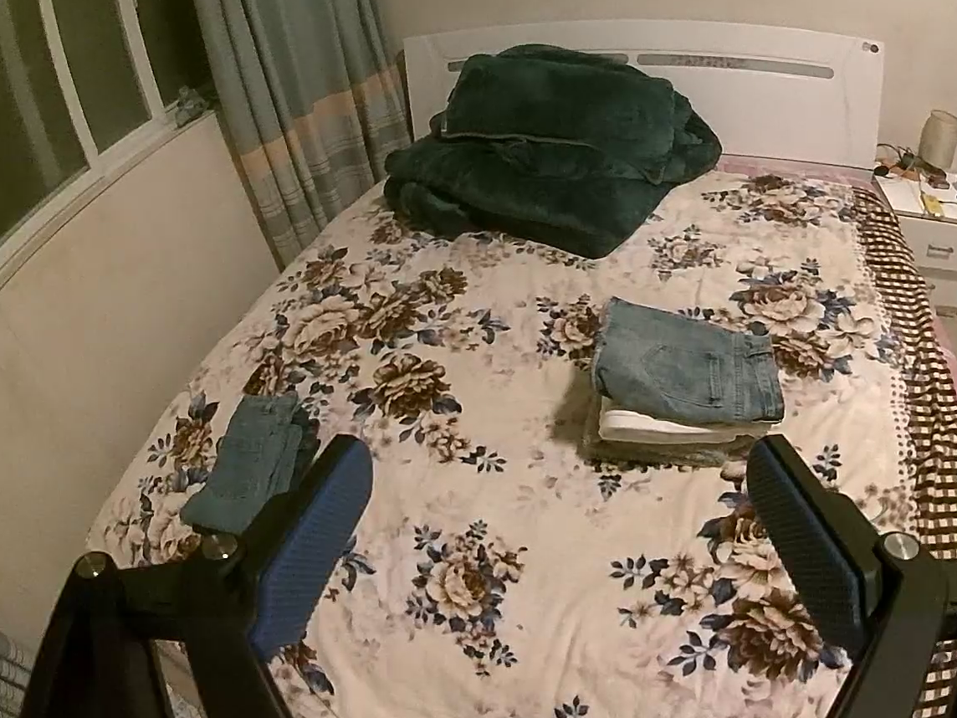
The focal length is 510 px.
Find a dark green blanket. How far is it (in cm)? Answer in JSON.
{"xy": [550, 144], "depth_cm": 139.0}
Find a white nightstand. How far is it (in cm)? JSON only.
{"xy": [950, 246], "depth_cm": 137.1}
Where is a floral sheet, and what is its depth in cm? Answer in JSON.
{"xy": [536, 628], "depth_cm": 61.4}
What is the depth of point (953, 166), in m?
1.511
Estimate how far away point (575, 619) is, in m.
0.616
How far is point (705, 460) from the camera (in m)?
0.795
